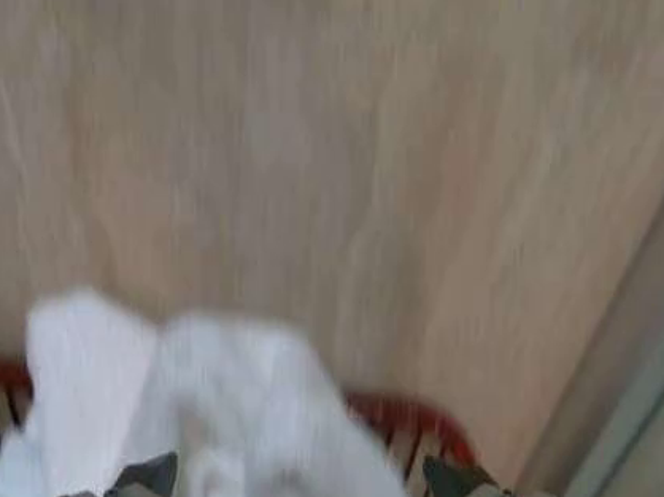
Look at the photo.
What's the depth to the surface at x=69, y=216, in inches?
Answer: 10.9
How long would a straight line from the surface at x=88, y=208 to the surface at x=69, y=216 be, in inches?
Answer: 0.5
Measure how far the surface at x=571, y=277 and the surface at x=564, y=7 are from each other. [inches]
Answer: 4.8
Between the surface at x=583, y=254 and the surface at x=539, y=283, what's the distance, in inches?
Answer: 1.0
I want the one farther from the camera, the surface at x=539, y=283 or the surface at x=88, y=208.
Answer: surface at x=539, y=283
Of the surface at x=571, y=277 and the surface at x=564, y=7, which is a longer way from the camera?
Answer: surface at x=571, y=277
The surface at x=583, y=254: more than 20 in from the lens or not?
Answer: No
